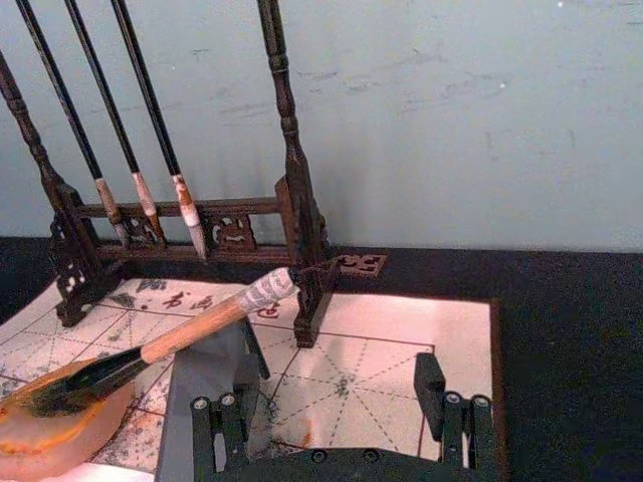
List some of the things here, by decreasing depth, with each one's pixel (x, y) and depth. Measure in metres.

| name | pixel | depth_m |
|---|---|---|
| dark wooden brush stand | [88, 266] | 0.403 |
| wooden handle calligraphy brush | [188, 208] | 0.320 |
| white calligraphy practice mat | [354, 388] | 0.266 |
| wooden handle calligraphy brush | [70, 394] | 0.232 |

